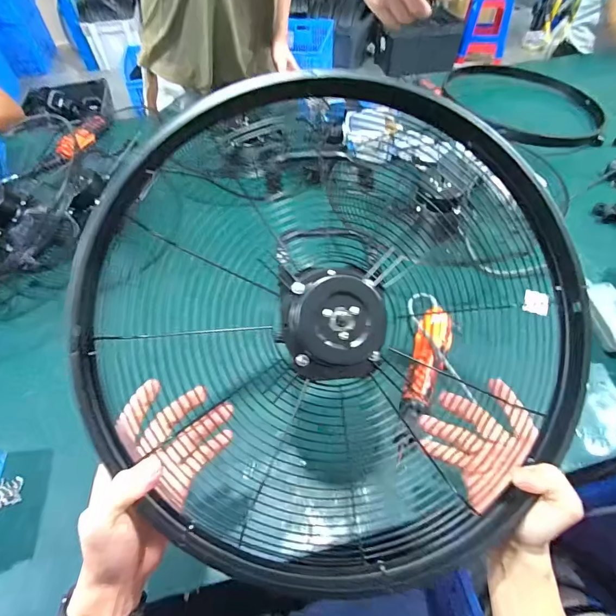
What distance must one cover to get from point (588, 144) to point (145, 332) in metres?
1.158

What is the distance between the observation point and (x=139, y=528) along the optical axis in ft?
1.003

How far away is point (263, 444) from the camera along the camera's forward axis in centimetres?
37.7

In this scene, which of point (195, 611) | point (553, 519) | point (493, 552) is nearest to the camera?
point (553, 519)

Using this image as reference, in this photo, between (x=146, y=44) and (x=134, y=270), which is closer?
(x=134, y=270)

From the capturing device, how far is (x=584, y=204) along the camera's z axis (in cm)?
82.5

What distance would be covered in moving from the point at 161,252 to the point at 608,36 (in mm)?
1905

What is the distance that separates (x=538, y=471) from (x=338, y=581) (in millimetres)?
196

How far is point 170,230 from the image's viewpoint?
0.370 metres

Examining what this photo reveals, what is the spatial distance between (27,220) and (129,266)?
541mm

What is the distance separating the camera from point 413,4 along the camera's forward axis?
1.802 ft

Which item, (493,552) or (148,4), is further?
(148,4)

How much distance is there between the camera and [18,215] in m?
0.742

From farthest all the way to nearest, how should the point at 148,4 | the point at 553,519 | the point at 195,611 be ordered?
the point at 148,4 > the point at 195,611 > the point at 553,519

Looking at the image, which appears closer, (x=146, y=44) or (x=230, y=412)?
(x=230, y=412)

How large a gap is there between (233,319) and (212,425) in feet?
0.347

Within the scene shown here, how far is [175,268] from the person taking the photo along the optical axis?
0.377 m

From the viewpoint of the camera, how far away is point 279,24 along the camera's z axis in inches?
41.17

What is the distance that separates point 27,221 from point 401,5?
74.7 centimetres

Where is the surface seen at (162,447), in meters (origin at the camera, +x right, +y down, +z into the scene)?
(-0.136, 0.131, 0.358)

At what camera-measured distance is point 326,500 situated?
1.204ft

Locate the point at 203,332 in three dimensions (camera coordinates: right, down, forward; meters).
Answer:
(-0.104, 0.025, 0.381)

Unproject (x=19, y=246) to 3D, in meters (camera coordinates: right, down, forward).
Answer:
(-0.544, -0.116, 0.719)
